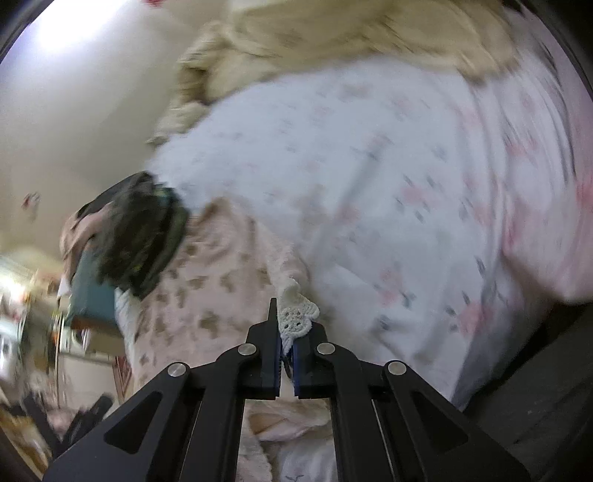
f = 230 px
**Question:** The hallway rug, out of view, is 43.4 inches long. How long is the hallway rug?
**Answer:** 43.4 inches

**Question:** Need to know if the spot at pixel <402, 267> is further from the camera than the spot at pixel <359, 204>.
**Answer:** No.

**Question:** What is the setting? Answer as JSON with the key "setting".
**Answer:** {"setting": "bed with a floral sheet"}

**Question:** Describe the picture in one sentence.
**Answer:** A black gripper pinches the lacy edge of a pale patterned cloth over a bed with a white floral sheet, with folded clothes and a cream blanket nearby.

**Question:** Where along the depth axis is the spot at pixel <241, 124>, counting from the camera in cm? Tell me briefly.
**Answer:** 51.0 cm from the camera.

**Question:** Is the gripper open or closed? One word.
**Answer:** Closed

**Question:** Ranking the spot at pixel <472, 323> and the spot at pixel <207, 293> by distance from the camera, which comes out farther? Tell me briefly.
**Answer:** Probably the spot at pixel <207, 293>.

